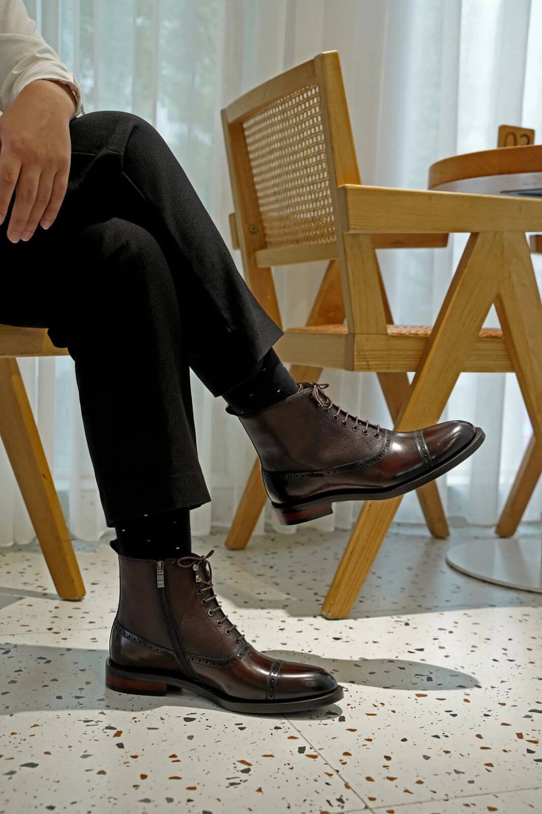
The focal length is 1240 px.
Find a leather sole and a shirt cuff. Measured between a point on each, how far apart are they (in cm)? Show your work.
Leather sole: at (223, 701), depth ≈ 151.7 cm
Shirt cuff: at (54, 77), depth ≈ 153.5 cm
Offset across the image ≈ 79.7 cm
Depth offset = 153.5 - 151.7 = 1.8 cm
Straight-line distance = √(offset across the image² + depth offset²) = √(79.7² + 1.8²) = 79.7 cm
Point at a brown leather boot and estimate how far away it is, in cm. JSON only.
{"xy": [344, 455], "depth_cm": 159.8}
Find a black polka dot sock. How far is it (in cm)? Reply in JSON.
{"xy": [154, 535], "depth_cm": 150.1}
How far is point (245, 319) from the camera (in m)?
1.510
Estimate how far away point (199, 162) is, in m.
2.466
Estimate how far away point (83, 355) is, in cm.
147.2
